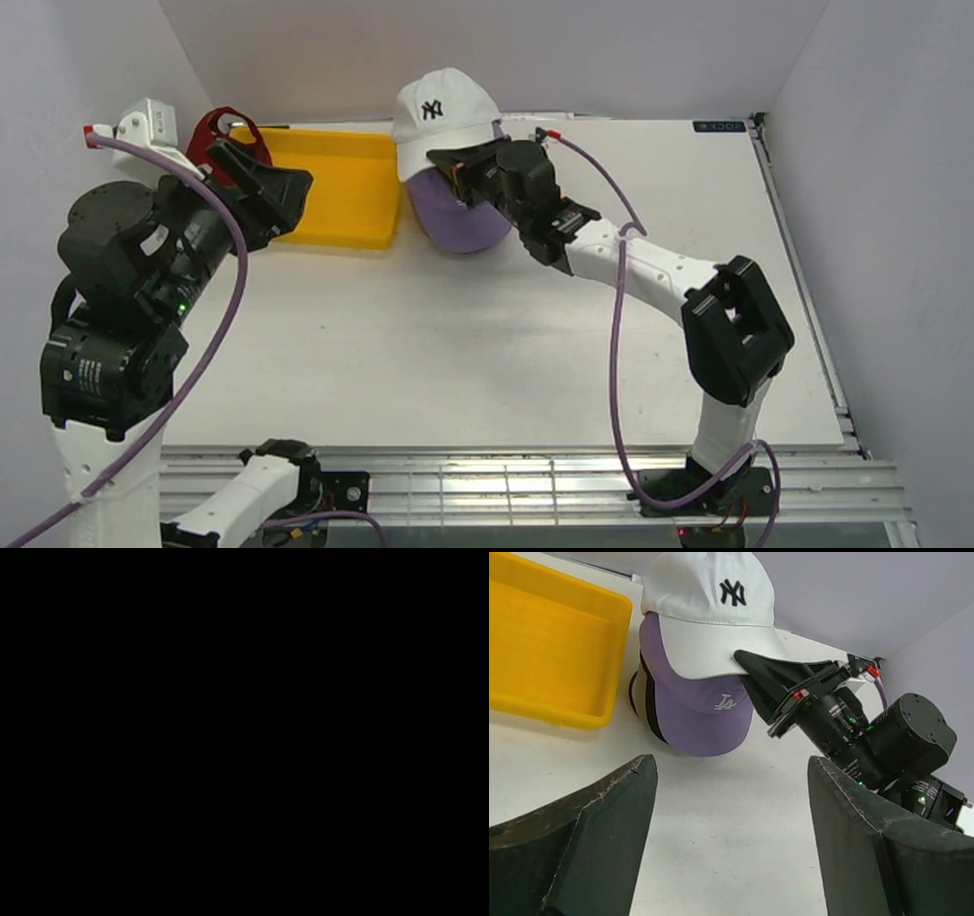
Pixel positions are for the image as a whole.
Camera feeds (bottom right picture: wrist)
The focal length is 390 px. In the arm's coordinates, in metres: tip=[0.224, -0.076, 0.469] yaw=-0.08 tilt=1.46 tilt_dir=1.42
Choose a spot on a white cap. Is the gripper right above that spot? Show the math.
White cap: at (708, 589)
Spot straight below the gripper: (548, 897)
Gap right in the image ≈ 0.059 m
Gap up in the image ≈ 0.317 m
Image right, in the arm's axes = (cos(yaw), sin(yaw)) = (cos(-0.08), sin(-0.08)) = (0.997, -0.080)
Image up, in the arm's axes = (-sin(yaw), cos(yaw)) = (0.080, 0.997)
Move = gap right × image right + gap up × image up = 0.059 × (0.997, -0.080) + 0.317 × (0.080, 0.997) = (0.084, 0.311) m
New position = tip + move = (0.224, -0.076) + (0.084, 0.311) = (0.308, 0.235) m
Length of the move = √(0.084² + 0.311²) = 0.322 m
Lined up (within 0.02 m)? 0.322 ≥ 0.02, so no
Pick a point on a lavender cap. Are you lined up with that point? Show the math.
Lavender cap: at (698, 712)
Spot straight below the gripper: (548, 897)
Gap right in the image ≈ 0.122 m
Gap up in the image ≈ 0.242 m
Image right, in the arm's axes = (cos(yaw), sin(yaw)) = (cos(-0.08), sin(-0.08)) = (0.997, -0.080)
Image up, in the arm's axes = (-sin(yaw), cos(yaw)) = (0.080, 0.997)
Move = gap right × image right + gap up × image up = 0.122 × (0.997, -0.080) + 0.242 × (0.080, 0.997) = (0.141, 0.232) m
New position = tip + move = (0.224, -0.076) + (0.141, 0.232) = (0.365, 0.156) m
Length of the move = √(0.141² + 0.232²) = 0.271 m
Lined up (within 0.02 m)? 0.271 ≥ 0.02, so no
